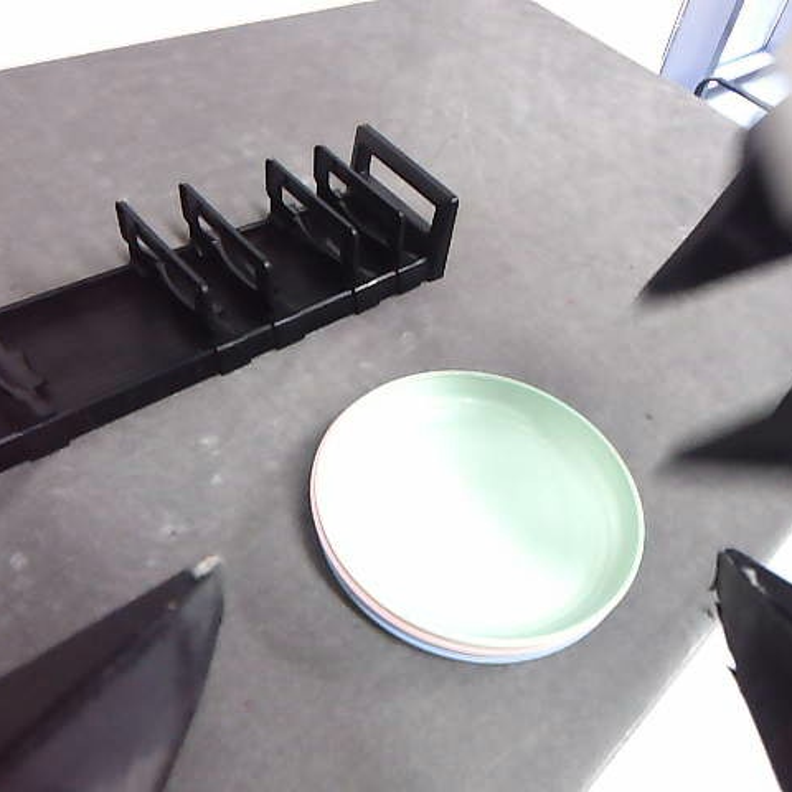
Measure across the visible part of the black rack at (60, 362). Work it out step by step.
True size: about 12.7 cm
Edges: (126, 203), (205, 377)
Size in the image = sqrt((205 - 126)^2 + (377 - 203)^2) = 191 px
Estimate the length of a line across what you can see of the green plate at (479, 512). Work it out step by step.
True size: about 20.8 cm
Edges: (314, 510), (641, 510)
Size in the image = 641 - 314 = 327 px
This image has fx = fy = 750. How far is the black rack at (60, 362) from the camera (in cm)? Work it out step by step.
Distance = focal length * true size / size in the image = 750 * 12.7 / 191 = 49.9 cm
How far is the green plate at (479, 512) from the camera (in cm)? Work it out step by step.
Distance = focal length * true size / size in the image = 750 * 20.8 / 327 = 47.7 cm
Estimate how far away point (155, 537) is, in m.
0.436
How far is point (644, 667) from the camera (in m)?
0.444
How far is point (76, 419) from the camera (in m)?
0.460
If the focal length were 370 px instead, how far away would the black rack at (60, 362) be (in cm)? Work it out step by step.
Distance = focal length * true size / size in the image = 370 * 12.7 / 191 = 24.6 cm
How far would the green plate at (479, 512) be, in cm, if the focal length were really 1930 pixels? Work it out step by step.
Distance = focal length * true size / size in the image = 1930 * 20.8 / 327 = 122.8 cm
